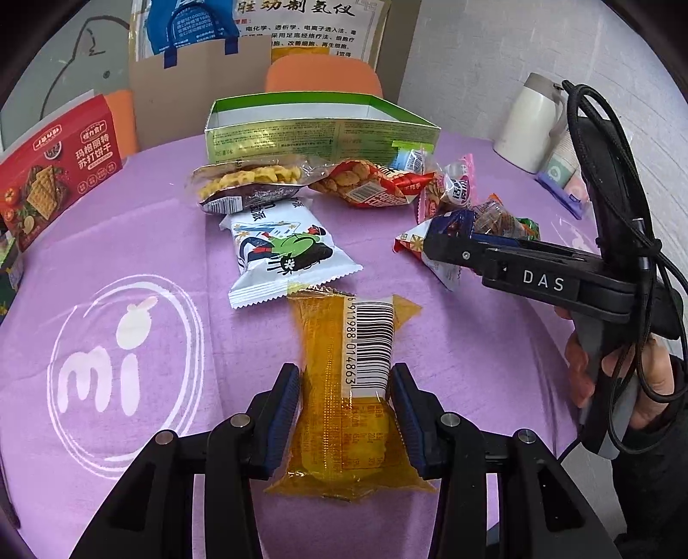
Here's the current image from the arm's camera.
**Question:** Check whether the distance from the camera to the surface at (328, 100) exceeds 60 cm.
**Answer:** no

